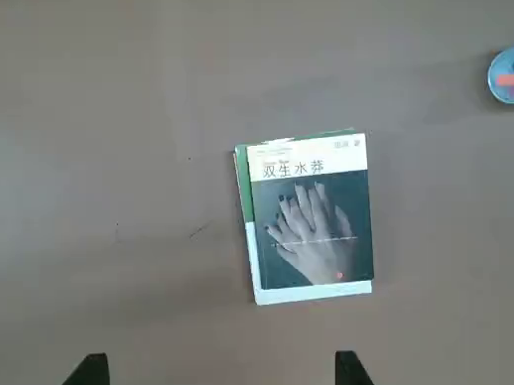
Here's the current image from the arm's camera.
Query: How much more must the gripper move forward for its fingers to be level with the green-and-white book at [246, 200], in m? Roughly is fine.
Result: 0.42
